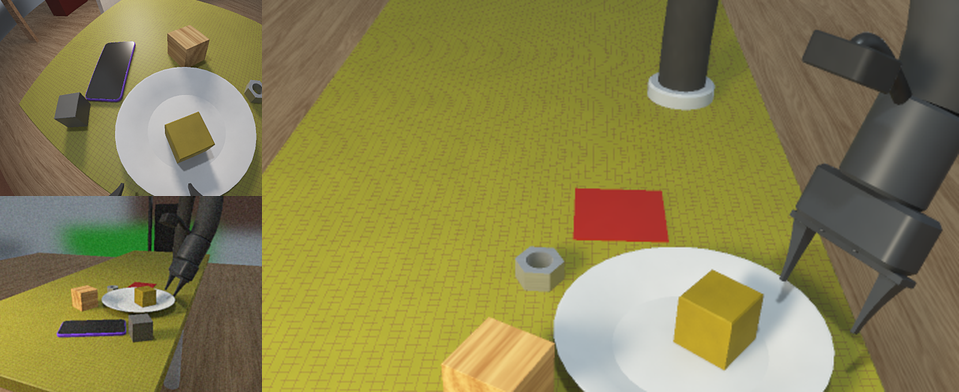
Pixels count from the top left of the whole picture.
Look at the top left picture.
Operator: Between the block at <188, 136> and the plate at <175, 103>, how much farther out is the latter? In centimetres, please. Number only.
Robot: 7.8
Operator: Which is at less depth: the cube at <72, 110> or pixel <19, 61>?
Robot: cube at <72, 110>
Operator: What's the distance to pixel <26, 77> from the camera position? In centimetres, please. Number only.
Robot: 154.4
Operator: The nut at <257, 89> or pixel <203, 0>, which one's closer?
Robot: nut at <257, 89>
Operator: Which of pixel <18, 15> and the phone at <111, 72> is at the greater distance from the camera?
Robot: pixel <18, 15>
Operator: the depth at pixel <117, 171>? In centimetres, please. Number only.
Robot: 22.0
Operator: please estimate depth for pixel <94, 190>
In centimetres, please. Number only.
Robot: 81.3
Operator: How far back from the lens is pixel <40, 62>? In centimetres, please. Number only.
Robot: 159.2
